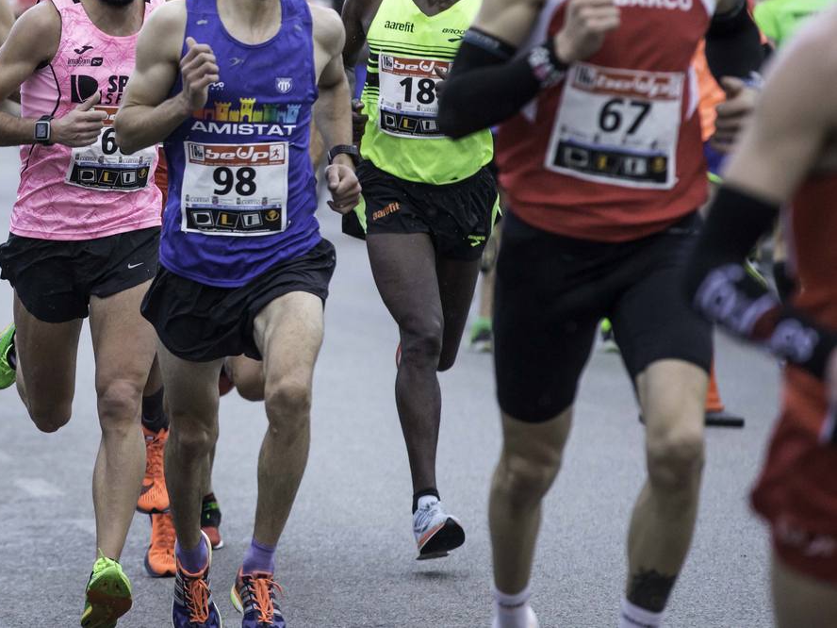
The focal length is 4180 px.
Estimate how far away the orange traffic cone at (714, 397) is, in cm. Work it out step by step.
Edge pixels: (709, 372), (742, 427)
Actual size ≈ 27.3 cm
Size in the image = √((742 − 709)² + (427 − 372)²) = 64 px
Distance from the camera = focal length × actual size / size in the image = 4180 × 27.3 / 64 = 1783.0 cm
